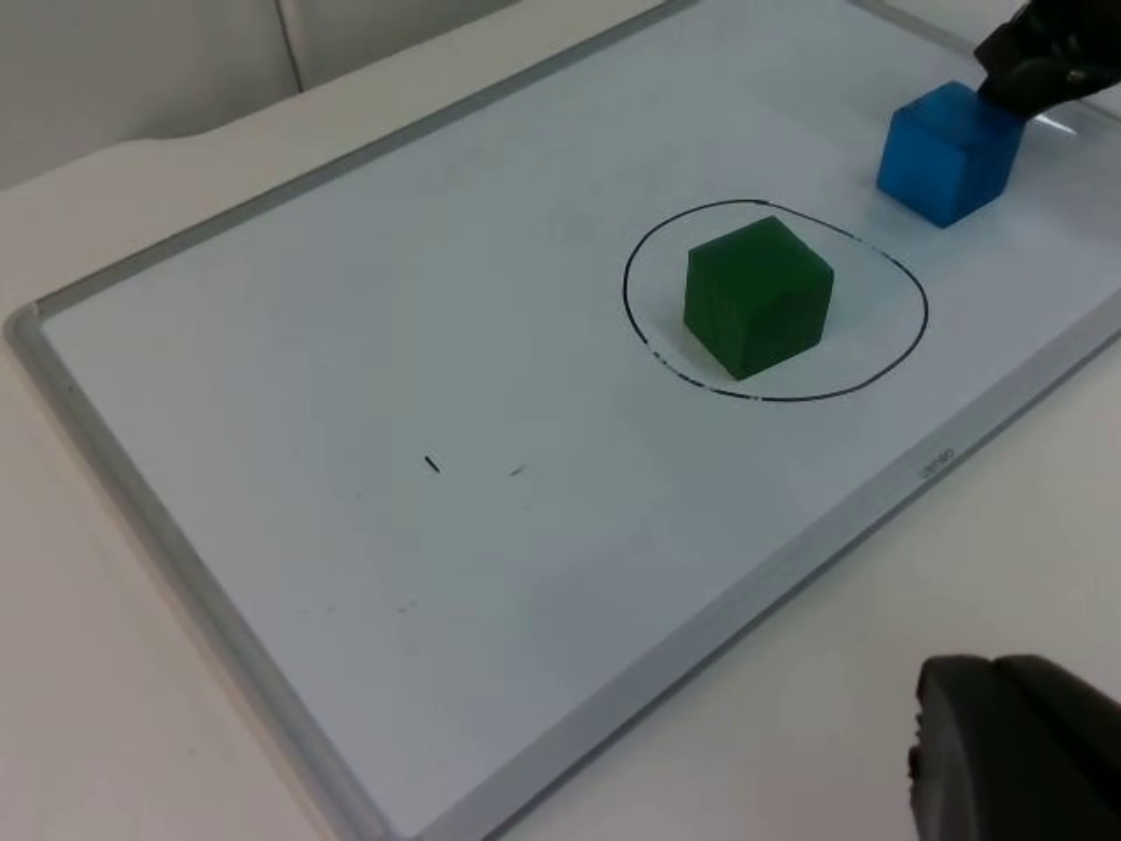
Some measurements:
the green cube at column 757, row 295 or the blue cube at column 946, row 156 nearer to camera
green cube
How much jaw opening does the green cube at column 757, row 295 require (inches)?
2.9
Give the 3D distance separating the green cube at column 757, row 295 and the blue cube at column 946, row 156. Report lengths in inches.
6.6
